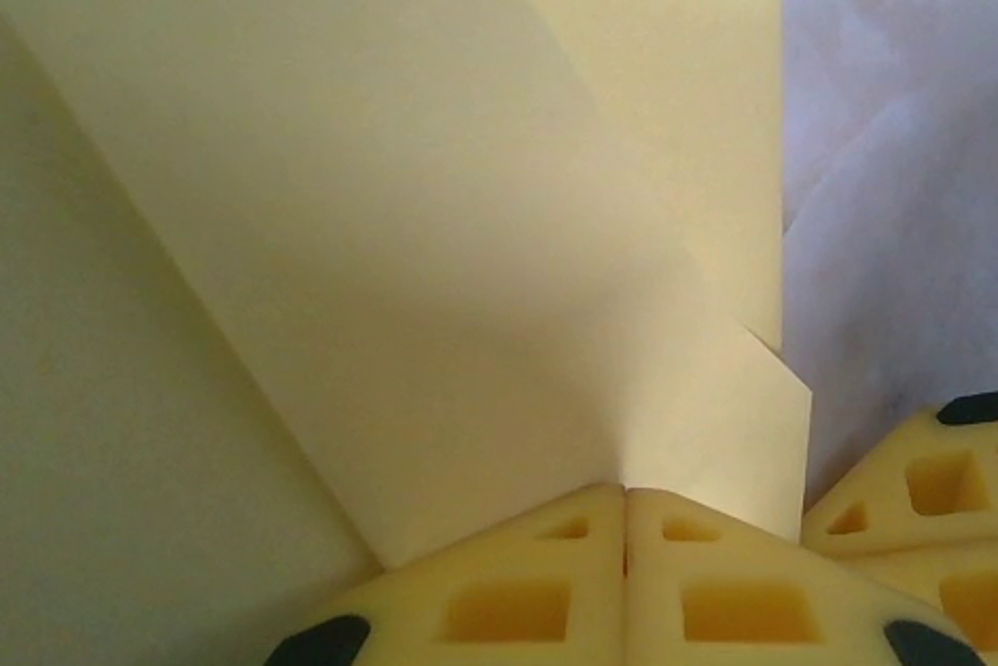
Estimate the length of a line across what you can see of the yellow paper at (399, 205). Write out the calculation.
True span ~ 3.6 cm
Endpoints: (223, 331), (580, 78)
Apparent span = sqrt((580 - 223)**2 + (331 - 78)**2) = 438 px
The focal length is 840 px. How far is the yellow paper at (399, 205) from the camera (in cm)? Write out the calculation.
Depth = focal length * true span / apparent span = 840 * 3.6 / 438 = 6.9 cm
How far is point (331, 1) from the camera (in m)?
0.060
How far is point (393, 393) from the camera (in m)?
0.070
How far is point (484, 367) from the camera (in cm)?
7.6
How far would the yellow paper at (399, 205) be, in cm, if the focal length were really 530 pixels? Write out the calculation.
Depth = focal length * true span / apparent span = 530 * 3.6 / 438 = 4.4 cm
